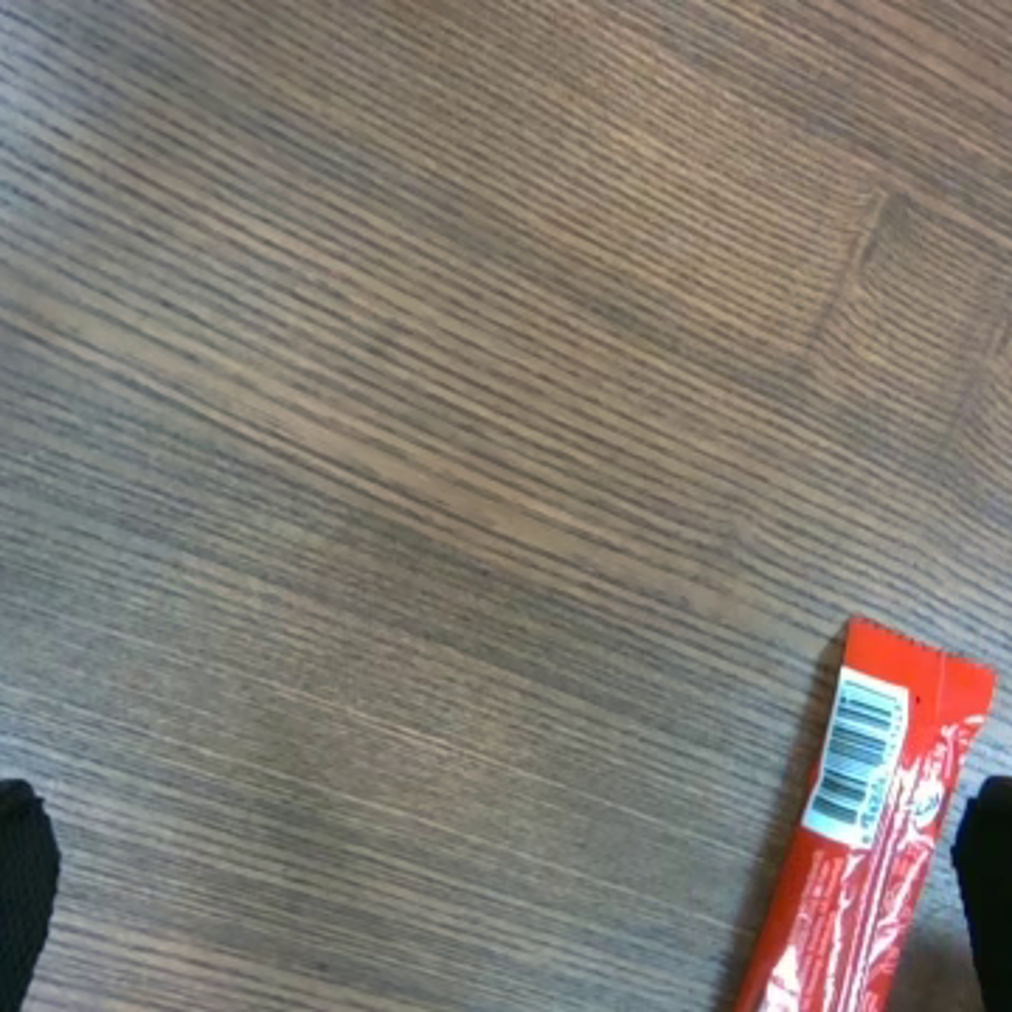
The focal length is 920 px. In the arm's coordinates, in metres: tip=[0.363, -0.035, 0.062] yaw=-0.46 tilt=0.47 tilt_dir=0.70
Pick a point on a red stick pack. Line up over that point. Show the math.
Red stick pack: pixel (912, 698)
Where the gripper would land: (428, 680)
Error right in the picture ≈ 0.097 m
Error up in the picture ≈ -0.006 m
Picture right, in the arm's axes = (cos(yaw), sin(yaw)) = (cos(-0.46), sin(-0.46)) = (0.896, -0.444)
Picture up, in the arm's axes = (-sin(yaw), cos(yaw)) = (0.444, 0.896)
Move = error right * picture right + error up * picture up = 0.097 * (0.896, -0.444) + (-0.006) * (0.444, 0.896) = (0.084, -0.048) m
Target = tip + move = (0.363, -0.035) + (0.084, -0.048) = (0.447, -0.083) m
Length of the move = sqrt(0.084^2 + (-0.048)^2) = 0.097 m
Lined up before moving (within 0.02 m)? 0.097 >= 0.02, so no
